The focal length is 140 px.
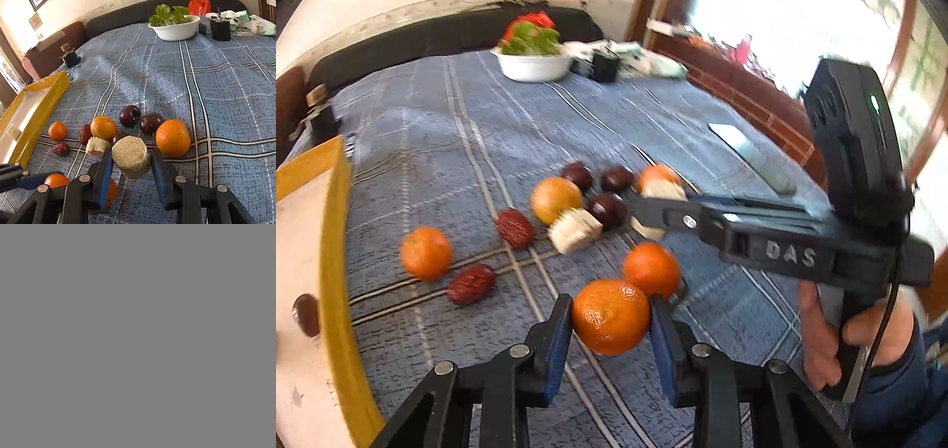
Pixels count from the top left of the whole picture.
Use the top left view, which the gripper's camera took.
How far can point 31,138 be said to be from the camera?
21.3 cm

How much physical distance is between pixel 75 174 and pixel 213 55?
0.309 m

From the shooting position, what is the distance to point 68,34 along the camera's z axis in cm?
137.9

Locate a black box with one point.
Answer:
(220, 29)

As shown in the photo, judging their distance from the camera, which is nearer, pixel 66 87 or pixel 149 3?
pixel 66 87

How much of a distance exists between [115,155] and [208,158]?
3.42 inches

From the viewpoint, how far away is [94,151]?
0.479 ft

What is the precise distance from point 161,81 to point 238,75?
13.2cm

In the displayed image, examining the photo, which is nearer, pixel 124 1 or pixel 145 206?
pixel 145 206

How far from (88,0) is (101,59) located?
170.4 cm

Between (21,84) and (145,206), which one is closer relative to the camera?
(145,206)

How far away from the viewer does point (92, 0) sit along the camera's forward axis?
52.09 inches

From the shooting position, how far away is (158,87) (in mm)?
220

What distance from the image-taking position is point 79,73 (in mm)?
375

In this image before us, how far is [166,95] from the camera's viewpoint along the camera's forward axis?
0.662ft

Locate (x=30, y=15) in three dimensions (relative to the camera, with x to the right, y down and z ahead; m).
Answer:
(-1.869, -1.739, 1.471)

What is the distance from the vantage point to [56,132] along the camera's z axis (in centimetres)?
19.4

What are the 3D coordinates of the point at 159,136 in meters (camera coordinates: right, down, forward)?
(0.020, 0.023, 0.131)
